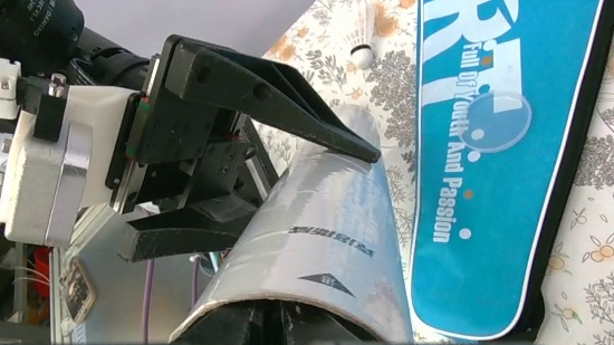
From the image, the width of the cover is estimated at 0.06 m.
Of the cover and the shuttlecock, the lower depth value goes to the cover.
